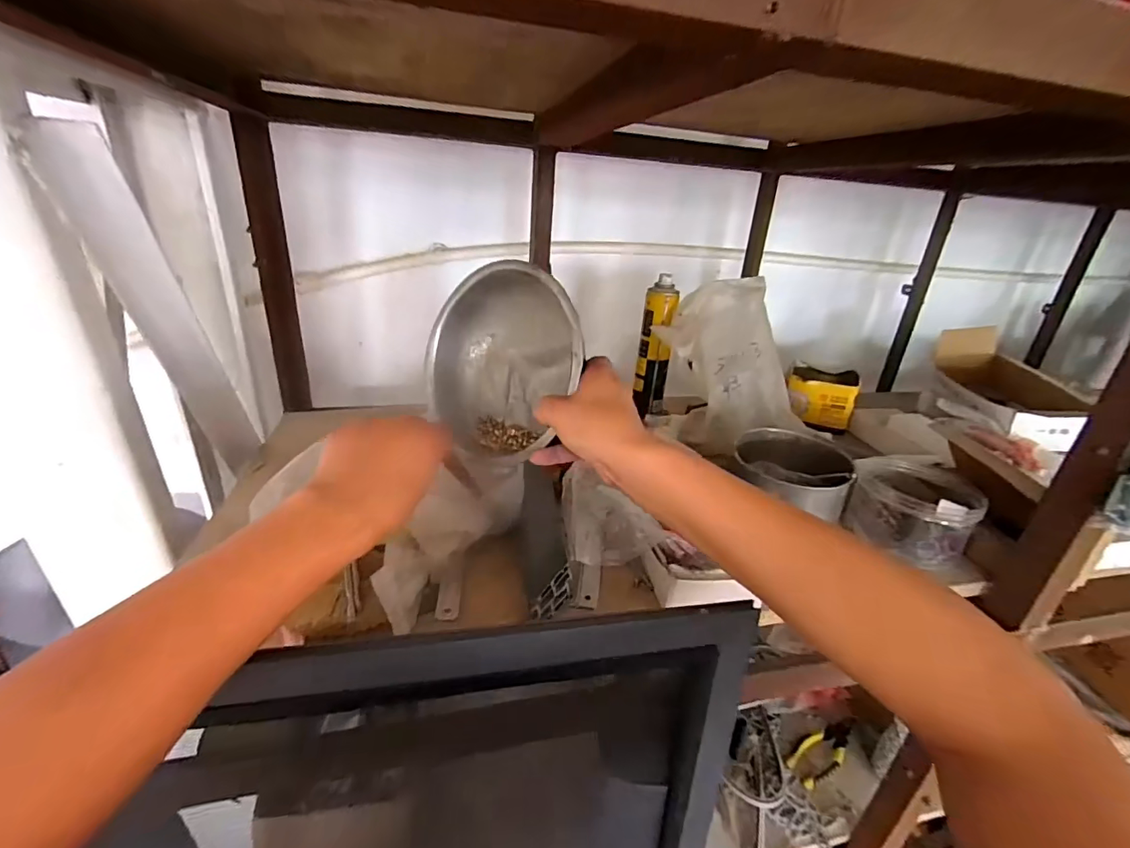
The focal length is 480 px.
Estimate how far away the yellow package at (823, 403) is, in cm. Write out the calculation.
Edge pixels: (787, 389), (860, 389)
True size across the view ≈ 12.7 cm
Apparent size = 860 − 787 = 73 px
Distance = focal length × true size / apparent size = 480 × 12.7 / 73 = 83.5 cm
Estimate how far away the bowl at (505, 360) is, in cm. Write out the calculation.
Edge pixels: (513, 259), (513, 461)
True size across the view ≈ 19.3 cm
Apparent size = 461 − 259 = 202 px
Distance = focal length × true size / apparent size = 480 × 19.3 / 202 = 45.9 cm
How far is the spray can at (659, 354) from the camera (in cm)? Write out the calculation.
Edge pixels: (666, 273), (644, 417)
True size across the view ≈ 23.2 cm
Apparent size = √((666 − 644)² + (417 − 273)²) = 146 px
Distance = focal length × true size / apparent size = 480 × 23.2 / 146 = 76.3 cm
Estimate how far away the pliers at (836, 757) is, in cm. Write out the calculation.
Edge pixels: (792, 773), (851, 723)
True size across the view ≈ 12.6 cm
Apparent size = √((851 − 792)² + (773 − 723)²) = 77 px
Distance = focal length × true size / apparent size = 480 × 12.6 / 77 = 78.5 cm
